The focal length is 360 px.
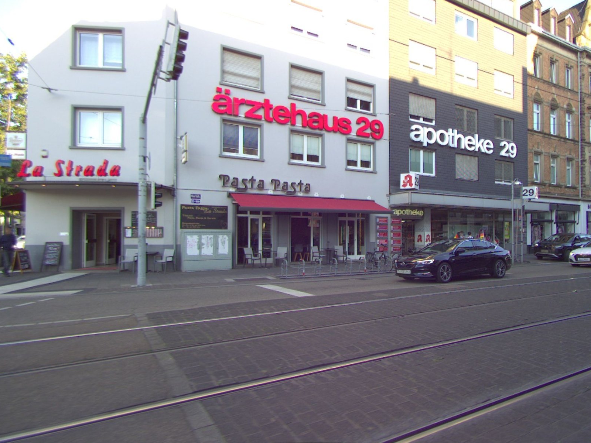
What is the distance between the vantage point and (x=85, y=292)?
33.3 feet

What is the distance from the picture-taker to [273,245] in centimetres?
1719

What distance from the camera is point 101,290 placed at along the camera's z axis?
1037 cm

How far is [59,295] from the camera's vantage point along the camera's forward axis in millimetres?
9613

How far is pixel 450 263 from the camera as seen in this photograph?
11665 millimetres

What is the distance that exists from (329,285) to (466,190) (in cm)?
1675

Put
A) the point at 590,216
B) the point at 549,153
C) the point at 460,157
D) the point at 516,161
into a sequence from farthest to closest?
the point at 590,216
the point at 549,153
the point at 516,161
the point at 460,157

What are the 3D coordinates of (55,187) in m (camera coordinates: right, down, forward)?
(-9.42, -1.29, 15.02)

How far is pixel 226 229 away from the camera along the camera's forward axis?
15.7m

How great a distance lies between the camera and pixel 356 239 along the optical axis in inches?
861

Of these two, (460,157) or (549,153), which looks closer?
(460,157)

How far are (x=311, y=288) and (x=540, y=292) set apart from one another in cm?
569

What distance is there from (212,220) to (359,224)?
8376 mm

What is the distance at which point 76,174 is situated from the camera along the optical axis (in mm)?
14909

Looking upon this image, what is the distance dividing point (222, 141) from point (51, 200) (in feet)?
23.0

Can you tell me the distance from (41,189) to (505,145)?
88.6ft

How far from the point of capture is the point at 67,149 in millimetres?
15048

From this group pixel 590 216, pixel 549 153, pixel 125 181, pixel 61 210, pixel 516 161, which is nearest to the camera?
pixel 125 181

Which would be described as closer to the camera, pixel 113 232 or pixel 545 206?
pixel 113 232

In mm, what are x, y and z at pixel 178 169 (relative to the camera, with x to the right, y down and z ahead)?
(-4817, -2071, 15393)

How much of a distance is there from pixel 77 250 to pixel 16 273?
2229mm

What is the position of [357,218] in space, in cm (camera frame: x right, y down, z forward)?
(372, -15, 2164)

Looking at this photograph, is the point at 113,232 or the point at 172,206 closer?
the point at 172,206
